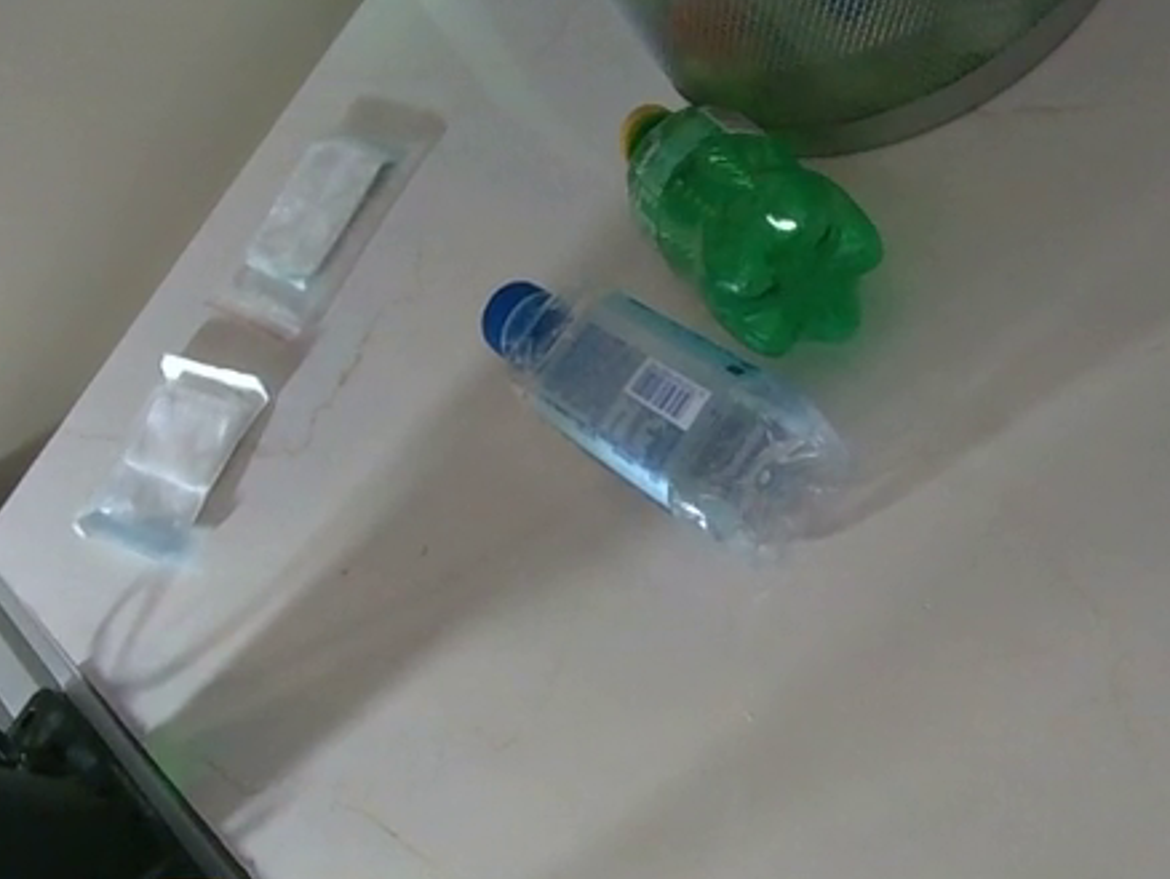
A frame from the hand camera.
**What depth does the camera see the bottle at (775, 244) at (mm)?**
343 millimetres

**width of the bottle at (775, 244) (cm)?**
5.3 centimetres

